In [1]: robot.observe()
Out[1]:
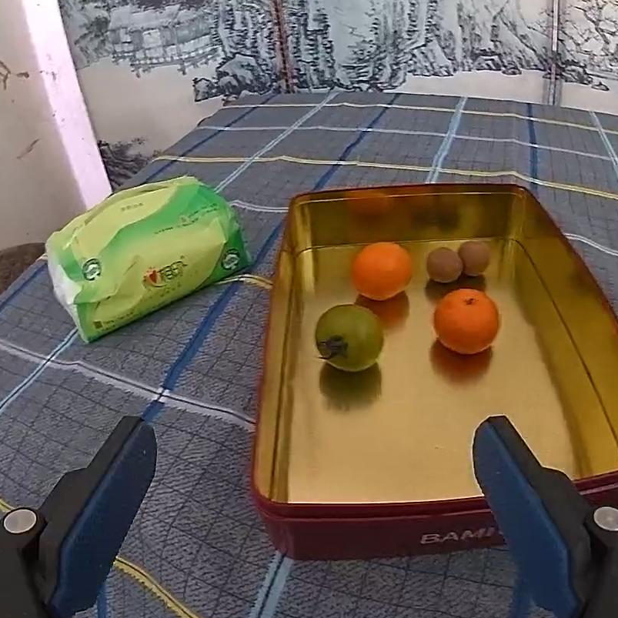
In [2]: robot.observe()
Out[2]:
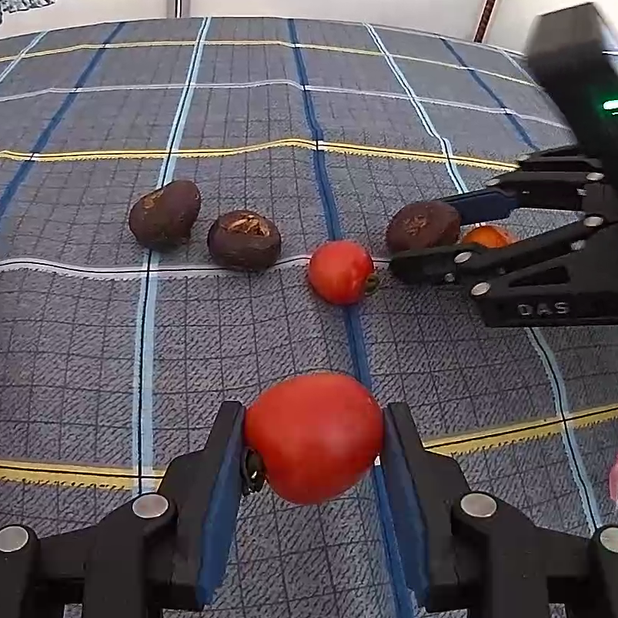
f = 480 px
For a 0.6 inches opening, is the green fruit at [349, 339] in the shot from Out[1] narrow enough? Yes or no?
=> No
